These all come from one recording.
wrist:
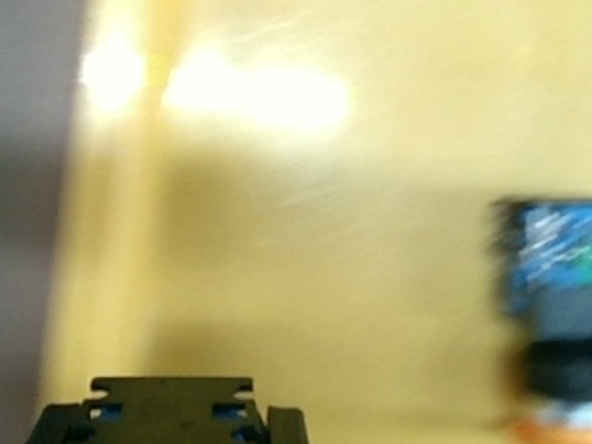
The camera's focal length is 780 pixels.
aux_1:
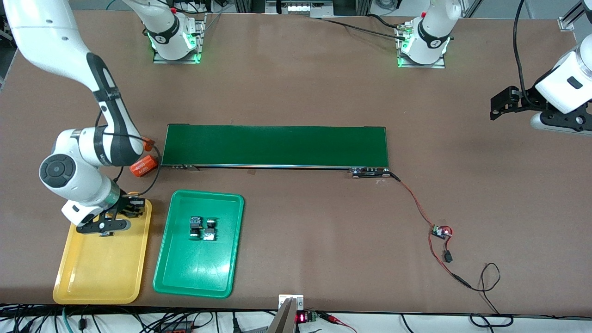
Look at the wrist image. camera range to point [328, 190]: 24.6 cm.
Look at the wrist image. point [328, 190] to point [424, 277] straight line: 4.2 cm.
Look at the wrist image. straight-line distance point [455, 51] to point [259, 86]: 6.4 cm.
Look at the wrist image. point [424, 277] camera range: 25.5 cm.
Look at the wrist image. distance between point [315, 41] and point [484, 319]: 10.5 cm.
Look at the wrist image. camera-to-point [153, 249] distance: 23.6 cm.
